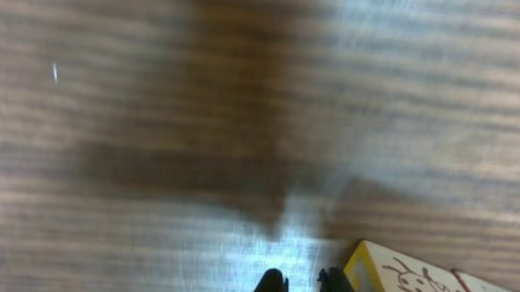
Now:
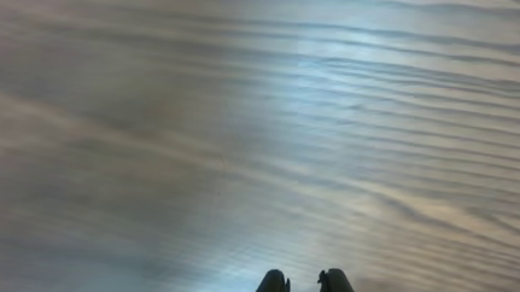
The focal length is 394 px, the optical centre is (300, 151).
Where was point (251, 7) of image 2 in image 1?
out of view
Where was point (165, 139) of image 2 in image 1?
out of view
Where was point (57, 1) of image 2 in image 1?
out of view
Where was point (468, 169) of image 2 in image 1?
out of view
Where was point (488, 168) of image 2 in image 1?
out of view
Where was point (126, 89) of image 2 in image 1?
out of view
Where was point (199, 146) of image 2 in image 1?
out of view
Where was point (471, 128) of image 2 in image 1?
out of view
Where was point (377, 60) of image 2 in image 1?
out of view
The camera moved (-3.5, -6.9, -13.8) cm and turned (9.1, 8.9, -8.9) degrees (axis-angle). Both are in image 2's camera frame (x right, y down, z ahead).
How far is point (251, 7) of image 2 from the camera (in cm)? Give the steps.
Same point in image 1: out of view, so can't triangulate
Estimated depth ≈ 19.8 cm
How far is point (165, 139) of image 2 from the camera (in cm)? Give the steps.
Same point in image 1: out of view, so can't triangulate
Estimated depth ≈ 20.3 cm
